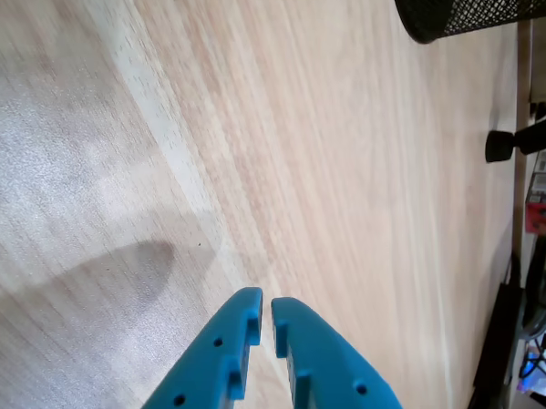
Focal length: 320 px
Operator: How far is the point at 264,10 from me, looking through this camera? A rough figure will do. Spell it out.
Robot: sixteen centimetres
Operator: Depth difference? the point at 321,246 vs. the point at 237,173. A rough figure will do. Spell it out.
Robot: six centimetres
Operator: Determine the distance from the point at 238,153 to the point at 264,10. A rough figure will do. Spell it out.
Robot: seven centimetres
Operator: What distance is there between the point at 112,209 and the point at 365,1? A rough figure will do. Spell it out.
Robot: twenty-one centimetres
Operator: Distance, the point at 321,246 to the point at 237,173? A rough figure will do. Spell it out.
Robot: nine centimetres
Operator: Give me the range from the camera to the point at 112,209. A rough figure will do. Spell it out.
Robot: twelve centimetres
